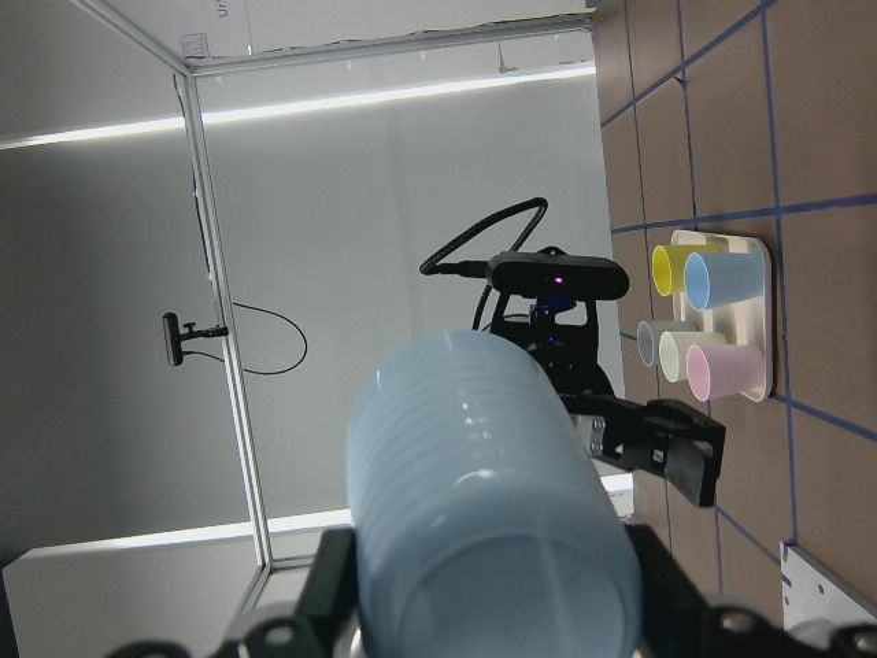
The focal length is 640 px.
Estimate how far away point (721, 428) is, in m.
0.34
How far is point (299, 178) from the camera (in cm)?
200.9
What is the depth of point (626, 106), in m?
1.27
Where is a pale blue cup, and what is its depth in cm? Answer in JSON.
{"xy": [720, 280], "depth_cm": 79.8}
